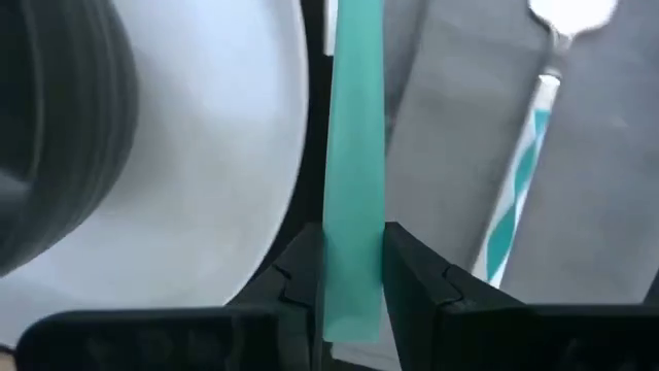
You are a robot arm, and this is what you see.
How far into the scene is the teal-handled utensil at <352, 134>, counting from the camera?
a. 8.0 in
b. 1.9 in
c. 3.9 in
c
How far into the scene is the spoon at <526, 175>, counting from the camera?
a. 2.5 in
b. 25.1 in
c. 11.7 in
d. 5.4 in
d
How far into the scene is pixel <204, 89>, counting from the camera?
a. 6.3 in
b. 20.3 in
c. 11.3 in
a
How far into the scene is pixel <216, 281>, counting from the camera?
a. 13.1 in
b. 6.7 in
b
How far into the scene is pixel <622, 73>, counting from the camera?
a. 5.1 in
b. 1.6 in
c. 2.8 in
a
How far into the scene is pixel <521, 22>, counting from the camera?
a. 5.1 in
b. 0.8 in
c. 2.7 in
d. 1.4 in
a
